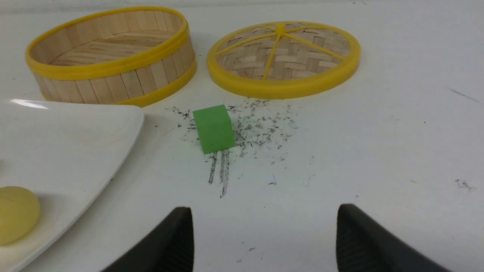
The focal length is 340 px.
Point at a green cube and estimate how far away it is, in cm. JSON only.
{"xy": [212, 119], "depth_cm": 34.7}
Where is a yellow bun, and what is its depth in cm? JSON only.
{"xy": [19, 201], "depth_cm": 27.6}
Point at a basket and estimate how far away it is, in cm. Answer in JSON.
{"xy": [133, 63], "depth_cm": 41.4}
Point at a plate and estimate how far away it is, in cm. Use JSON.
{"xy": [68, 141], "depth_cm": 39.0}
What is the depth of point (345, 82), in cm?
44.5
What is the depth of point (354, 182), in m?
0.307
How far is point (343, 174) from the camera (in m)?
0.317
